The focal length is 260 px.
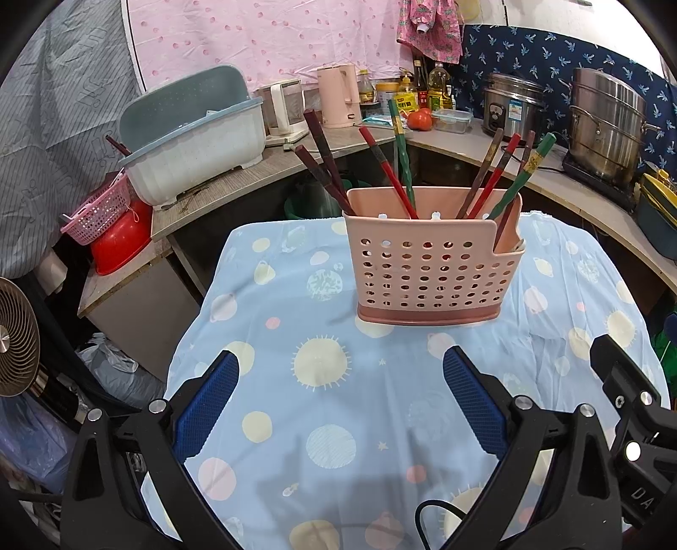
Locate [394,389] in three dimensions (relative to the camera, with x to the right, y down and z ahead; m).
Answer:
(0.057, 0.119, 0.249)

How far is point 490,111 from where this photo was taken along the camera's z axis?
0.689 metres

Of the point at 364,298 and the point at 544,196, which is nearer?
the point at 364,298

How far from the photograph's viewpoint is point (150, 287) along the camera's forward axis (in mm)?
560

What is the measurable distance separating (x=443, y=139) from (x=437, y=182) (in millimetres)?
192

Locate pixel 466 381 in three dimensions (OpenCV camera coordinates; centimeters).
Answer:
(5.0, 4.2, 8.8)

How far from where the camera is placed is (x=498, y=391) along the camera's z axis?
0.072m

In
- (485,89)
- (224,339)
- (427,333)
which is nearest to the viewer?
(427,333)

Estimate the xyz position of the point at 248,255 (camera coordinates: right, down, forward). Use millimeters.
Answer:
(-158, -33, 432)

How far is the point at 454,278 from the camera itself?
24.6 centimetres

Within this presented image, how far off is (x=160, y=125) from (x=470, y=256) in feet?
2.874

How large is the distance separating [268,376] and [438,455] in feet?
0.663

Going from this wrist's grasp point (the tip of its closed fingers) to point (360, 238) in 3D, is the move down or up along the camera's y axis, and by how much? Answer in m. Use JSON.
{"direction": "up", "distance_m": 0.068}

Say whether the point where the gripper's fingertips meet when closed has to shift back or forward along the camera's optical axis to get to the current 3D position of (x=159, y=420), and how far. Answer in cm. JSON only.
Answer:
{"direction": "back", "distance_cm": 7.5}

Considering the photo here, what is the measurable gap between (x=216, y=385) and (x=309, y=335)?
229 millimetres

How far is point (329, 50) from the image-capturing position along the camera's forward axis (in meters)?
0.759

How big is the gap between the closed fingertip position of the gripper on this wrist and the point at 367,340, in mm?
176

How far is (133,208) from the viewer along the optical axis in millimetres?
568

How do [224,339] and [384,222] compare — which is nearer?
[384,222]

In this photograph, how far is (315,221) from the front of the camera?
1.545ft

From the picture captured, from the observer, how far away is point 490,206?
247 mm

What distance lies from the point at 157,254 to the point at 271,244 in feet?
1.188

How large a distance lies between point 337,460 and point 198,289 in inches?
24.64

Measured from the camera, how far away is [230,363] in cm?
10.0

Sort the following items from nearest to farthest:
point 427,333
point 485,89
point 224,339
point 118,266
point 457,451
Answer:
point 457,451
point 427,333
point 224,339
point 118,266
point 485,89

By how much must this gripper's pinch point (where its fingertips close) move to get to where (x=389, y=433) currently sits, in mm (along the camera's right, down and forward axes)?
(49, 119, 86)

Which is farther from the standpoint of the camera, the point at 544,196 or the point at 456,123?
the point at 456,123
